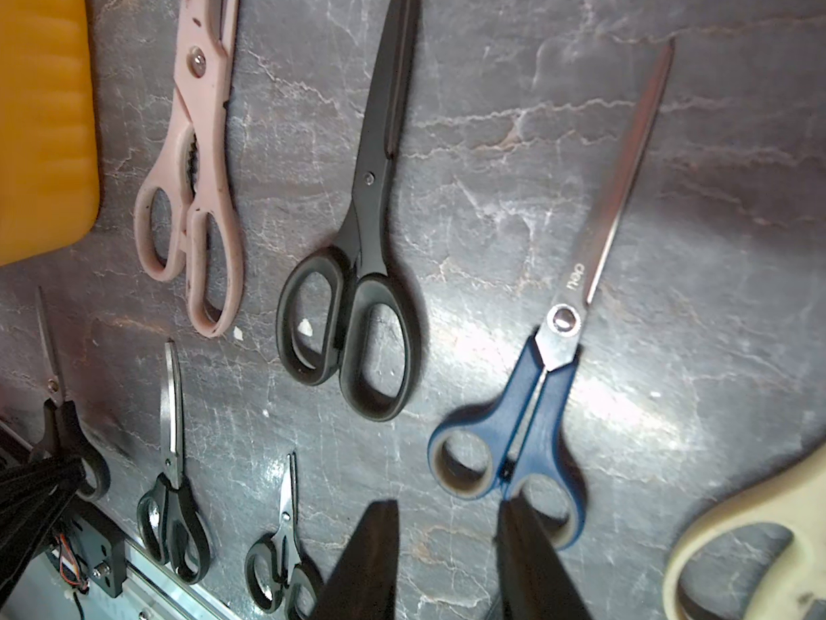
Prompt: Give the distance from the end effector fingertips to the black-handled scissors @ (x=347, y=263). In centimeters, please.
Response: 11.6

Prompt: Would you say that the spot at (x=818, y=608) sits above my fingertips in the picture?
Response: no

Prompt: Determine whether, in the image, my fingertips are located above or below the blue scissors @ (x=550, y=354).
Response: below

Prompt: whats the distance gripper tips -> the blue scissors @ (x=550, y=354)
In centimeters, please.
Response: 8.1

